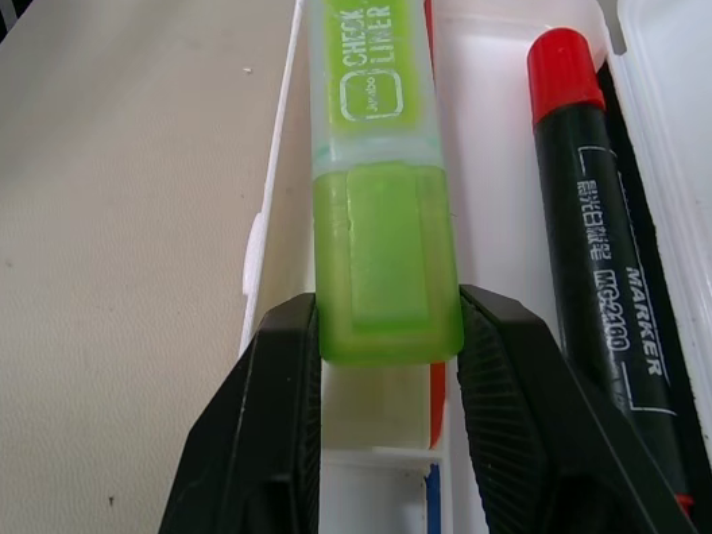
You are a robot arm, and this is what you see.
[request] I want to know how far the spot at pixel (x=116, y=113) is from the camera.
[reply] The camera is 0.152 m from the spot at pixel (x=116, y=113).
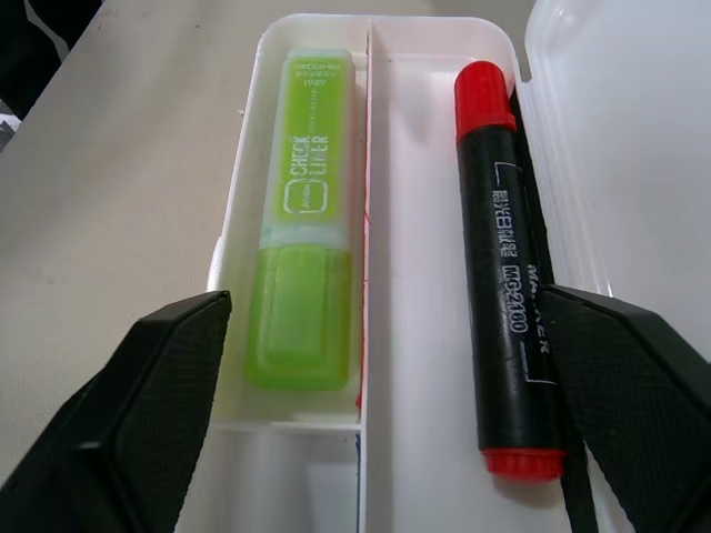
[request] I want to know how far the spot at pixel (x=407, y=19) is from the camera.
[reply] The camera is 0.158 m from the spot at pixel (x=407, y=19).
